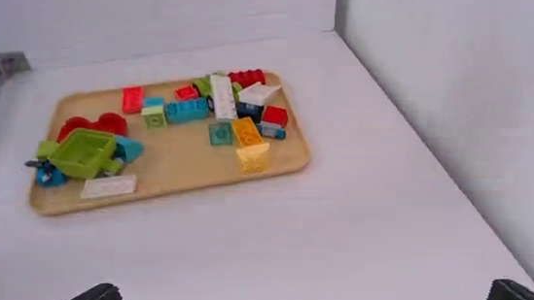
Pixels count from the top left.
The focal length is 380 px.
gripper opening for the yellow block seen at [254, 158]: 4.2 cm
distance from camera to the yellow block seen at [254, 158]: 52.8 cm
